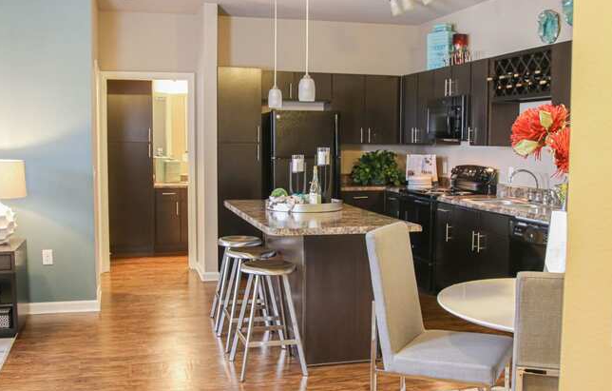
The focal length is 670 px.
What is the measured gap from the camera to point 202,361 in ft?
13.5

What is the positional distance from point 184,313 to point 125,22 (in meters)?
3.18

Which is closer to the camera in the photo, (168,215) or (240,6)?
(240,6)

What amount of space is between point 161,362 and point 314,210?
4.46 feet

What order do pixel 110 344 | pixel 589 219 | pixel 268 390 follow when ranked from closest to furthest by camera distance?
pixel 589 219, pixel 268 390, pixel 110 344

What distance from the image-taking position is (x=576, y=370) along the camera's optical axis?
1071 millimetres

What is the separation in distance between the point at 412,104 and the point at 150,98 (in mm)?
3161

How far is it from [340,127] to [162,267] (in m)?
2.47

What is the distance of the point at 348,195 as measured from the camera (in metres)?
6.78

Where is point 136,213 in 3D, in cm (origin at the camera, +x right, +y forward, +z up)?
(-206, 811, -22)

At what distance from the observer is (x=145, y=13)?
22.3 ft

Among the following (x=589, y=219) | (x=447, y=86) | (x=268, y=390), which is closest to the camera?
(x=589, y=219)

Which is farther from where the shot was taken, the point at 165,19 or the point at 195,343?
the point at 165,19

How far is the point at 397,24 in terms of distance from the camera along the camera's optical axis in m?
7.37

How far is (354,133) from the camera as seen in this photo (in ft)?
23.2

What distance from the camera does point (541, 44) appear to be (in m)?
5.28

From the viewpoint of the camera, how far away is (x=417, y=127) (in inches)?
270

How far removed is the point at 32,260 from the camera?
5141 mm

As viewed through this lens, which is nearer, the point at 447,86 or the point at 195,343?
the point at 195,343

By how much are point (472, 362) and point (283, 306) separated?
1960 mm

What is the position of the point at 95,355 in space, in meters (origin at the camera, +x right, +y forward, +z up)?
(-1.32, 4.20, -1.00)

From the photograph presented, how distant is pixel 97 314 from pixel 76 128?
1446mm

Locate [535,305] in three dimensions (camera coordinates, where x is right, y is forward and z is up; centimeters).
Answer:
(69, 200, -33)
